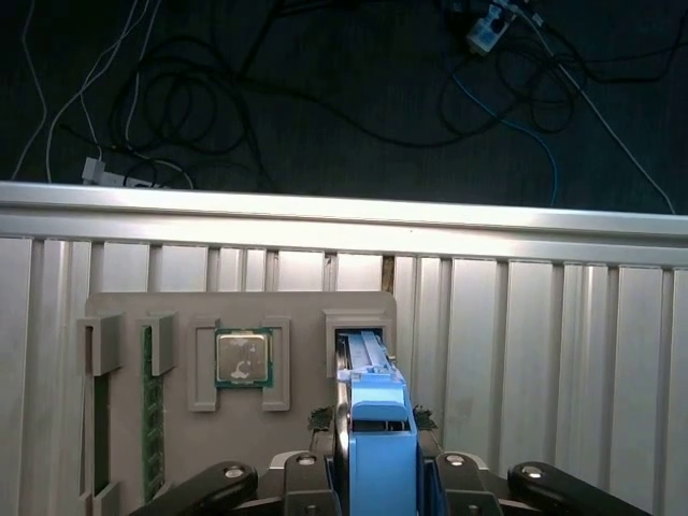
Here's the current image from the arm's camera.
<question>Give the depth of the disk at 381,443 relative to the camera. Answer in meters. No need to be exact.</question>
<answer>0.13</answer>
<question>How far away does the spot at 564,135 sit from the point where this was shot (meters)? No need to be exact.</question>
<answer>1.13</answer>
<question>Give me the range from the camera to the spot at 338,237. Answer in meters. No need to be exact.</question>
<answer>0.29</answer>
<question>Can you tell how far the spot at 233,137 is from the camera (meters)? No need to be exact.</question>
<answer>1.11</answer>
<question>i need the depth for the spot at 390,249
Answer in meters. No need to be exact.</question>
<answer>0.29</answer>
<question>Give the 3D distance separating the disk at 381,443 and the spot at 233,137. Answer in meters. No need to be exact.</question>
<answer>1.10</answer>
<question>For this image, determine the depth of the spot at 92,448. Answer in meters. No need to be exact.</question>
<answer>0.27</answer>
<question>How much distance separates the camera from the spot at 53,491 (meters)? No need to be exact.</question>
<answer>0.28</answer>
